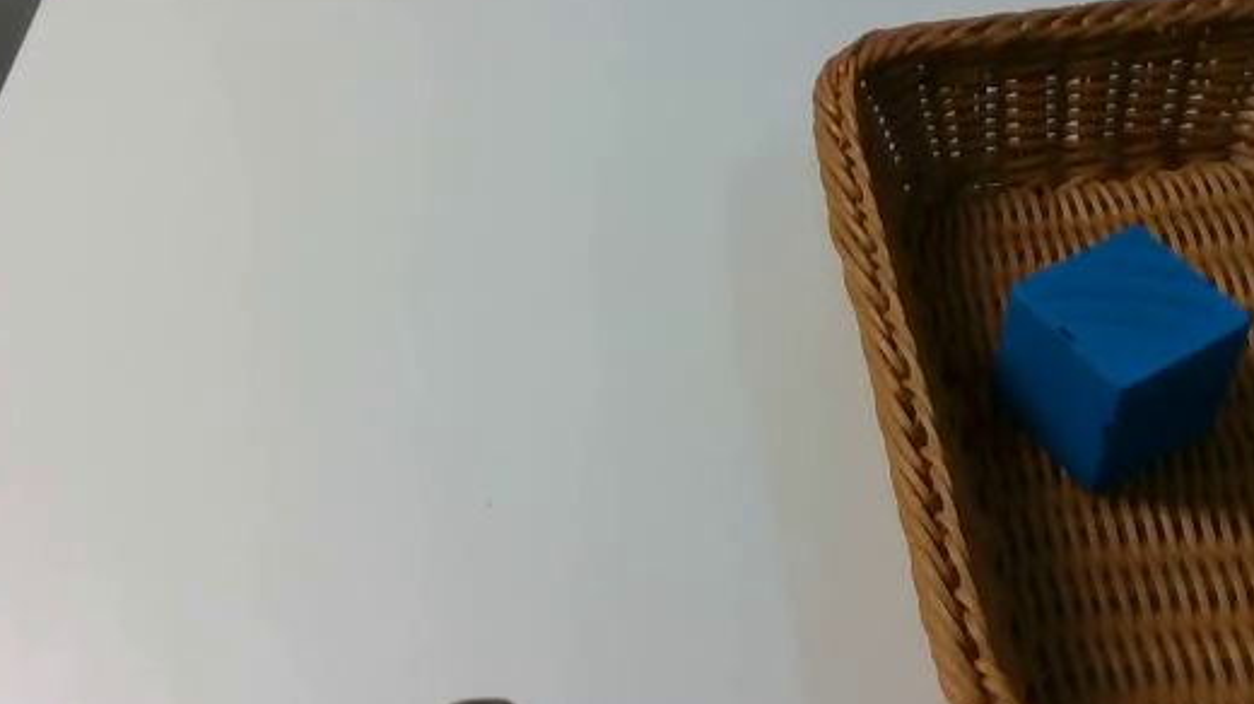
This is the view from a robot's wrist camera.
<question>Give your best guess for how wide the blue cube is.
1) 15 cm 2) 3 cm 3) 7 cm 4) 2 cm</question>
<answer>3</answer>
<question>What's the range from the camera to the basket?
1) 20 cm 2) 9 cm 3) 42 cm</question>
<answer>3</answer>
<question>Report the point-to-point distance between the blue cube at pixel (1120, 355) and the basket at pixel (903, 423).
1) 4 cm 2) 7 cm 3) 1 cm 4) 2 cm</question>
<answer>2</answer>
